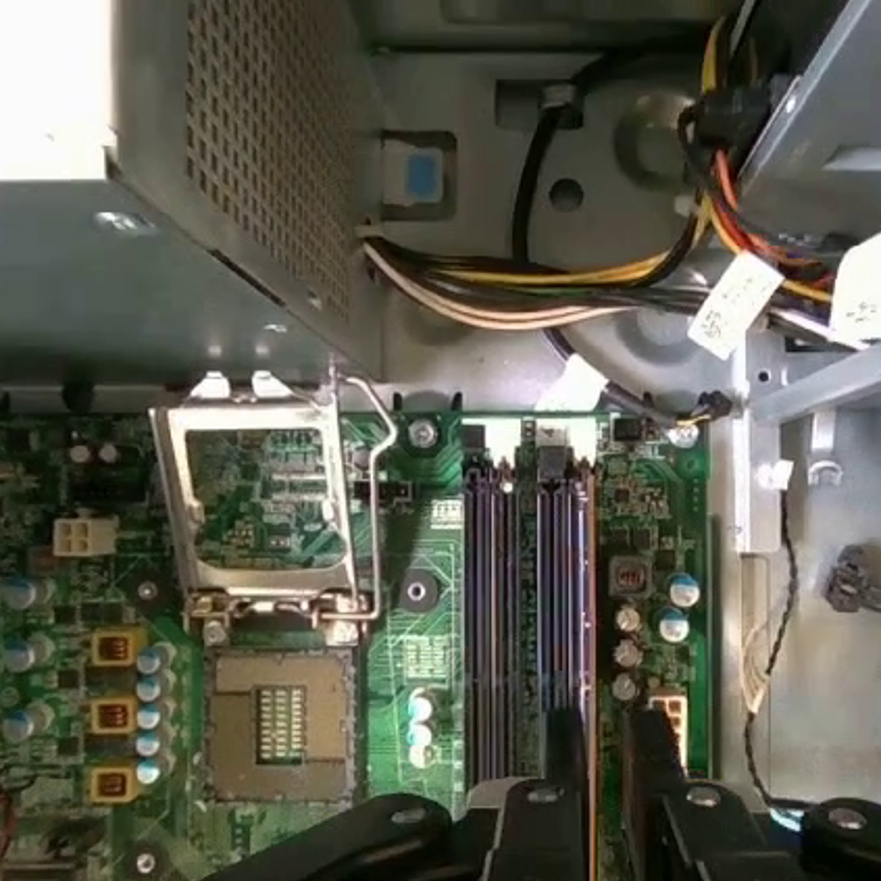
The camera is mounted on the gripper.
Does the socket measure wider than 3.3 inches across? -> no
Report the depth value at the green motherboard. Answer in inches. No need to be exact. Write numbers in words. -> nine inches
